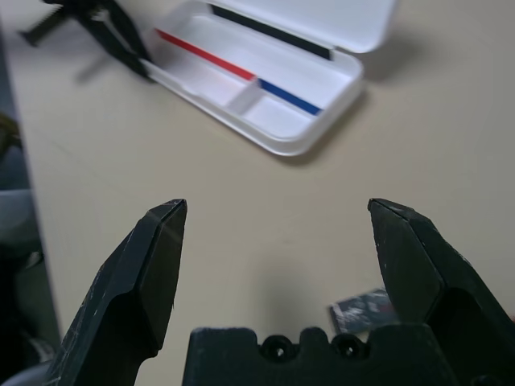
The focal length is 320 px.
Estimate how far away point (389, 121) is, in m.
0.222
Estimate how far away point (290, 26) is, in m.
0.257
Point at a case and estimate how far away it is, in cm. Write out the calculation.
Location: (261, 64)
Edges: (151, 78), (361, 78)
Size in the image = 361 − 151 = 210 px
Real size ≈ 17.1 cm
Distance = focal length × real size / size in the image = 320 × 17.1 / 210 = 26.1 cm
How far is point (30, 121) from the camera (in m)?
0.278
